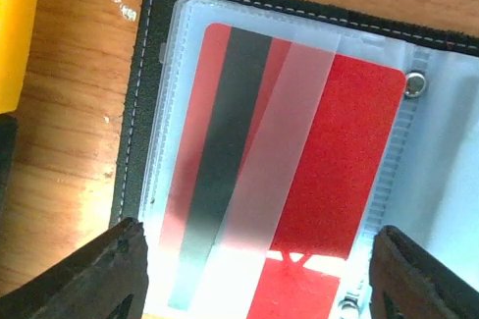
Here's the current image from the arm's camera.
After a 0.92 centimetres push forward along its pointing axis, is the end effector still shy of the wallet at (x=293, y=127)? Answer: Yes.
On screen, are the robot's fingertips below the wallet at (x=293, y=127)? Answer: Yes.
